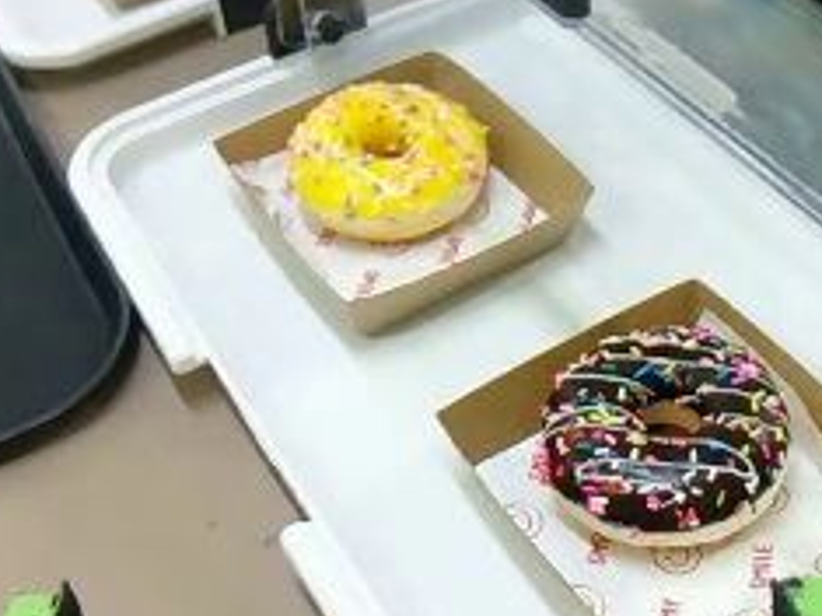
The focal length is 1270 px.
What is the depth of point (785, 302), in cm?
55.3
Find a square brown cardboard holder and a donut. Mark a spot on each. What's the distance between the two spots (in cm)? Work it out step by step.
Square brown cardboard holder: pixel (526, 159), depth: about 60.4 cm
Donut: pixel (666, 428), depth: about 45.7 cm
Offset in the image plane: about 11.5 cm
Depth offset = 60.4 - 45.7 = 14.7 cm
Straight-line distance = sqrt(offset in the image plane^2 + depth offset^2) = sqrt(11.5^2 + 14.7^2) = 18.7 cm
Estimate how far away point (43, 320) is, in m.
0.57
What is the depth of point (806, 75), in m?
0.39
